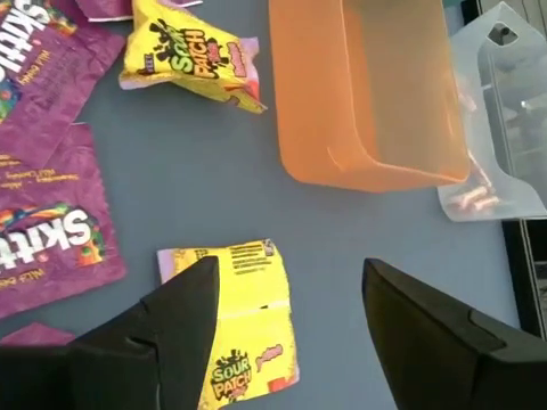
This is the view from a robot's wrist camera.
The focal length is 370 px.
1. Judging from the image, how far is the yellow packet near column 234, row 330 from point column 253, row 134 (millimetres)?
118 mm
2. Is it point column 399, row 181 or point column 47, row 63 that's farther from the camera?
Point column 399, row 181
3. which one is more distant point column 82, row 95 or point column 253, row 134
Point column 253, row 134
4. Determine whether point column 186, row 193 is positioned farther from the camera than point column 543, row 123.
No
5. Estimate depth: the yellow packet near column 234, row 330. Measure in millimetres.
185 mm
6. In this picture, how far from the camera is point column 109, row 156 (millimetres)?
173 mm
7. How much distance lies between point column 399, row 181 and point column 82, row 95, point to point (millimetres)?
189 mm
